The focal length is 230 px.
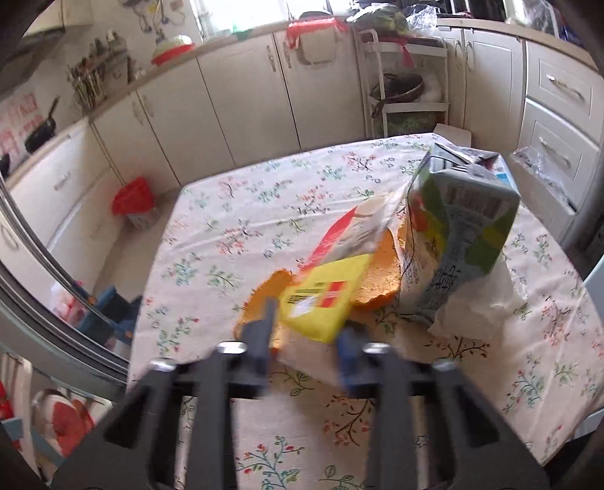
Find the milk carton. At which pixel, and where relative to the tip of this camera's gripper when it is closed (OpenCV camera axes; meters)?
(453, 226), offset (0.071, -0.043, -0.039)

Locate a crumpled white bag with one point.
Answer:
(487,298)

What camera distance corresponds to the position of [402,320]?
161mm

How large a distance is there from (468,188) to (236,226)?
0.250 metres

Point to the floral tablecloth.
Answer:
[234,234]

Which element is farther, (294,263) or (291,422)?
(294,263)

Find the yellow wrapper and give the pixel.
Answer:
(321,302)

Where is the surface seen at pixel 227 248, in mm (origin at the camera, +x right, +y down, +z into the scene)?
(-83, 4, 254)

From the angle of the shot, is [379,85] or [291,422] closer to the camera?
[291,422]

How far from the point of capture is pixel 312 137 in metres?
1.137

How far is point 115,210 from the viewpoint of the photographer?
0.992 meters

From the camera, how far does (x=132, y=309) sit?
63.7 cm

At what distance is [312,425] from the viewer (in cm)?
12.1

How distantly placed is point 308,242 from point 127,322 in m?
0.754

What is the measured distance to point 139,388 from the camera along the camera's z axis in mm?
50

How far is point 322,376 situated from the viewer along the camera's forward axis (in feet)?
0.472

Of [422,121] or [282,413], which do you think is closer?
[282,413]

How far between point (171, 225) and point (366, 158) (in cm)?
30.9

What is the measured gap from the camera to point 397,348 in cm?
14.7

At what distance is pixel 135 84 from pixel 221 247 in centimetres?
121.1

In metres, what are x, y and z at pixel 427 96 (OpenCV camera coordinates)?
(0.569, -0.667, 0.771)
